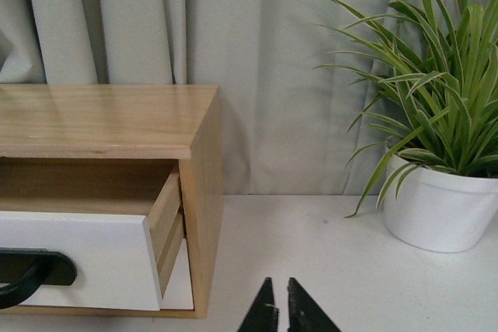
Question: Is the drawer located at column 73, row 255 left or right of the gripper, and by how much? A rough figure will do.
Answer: 121 millimetres left, more or less.

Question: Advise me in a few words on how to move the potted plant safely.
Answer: Hold the pot, not the leaves.

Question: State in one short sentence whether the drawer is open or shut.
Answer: The drawer is open.

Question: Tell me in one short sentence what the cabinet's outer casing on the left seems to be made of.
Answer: It seems to be made of light brown wood.

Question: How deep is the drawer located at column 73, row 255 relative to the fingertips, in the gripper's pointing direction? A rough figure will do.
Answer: 102 millimetres along the approach axis.

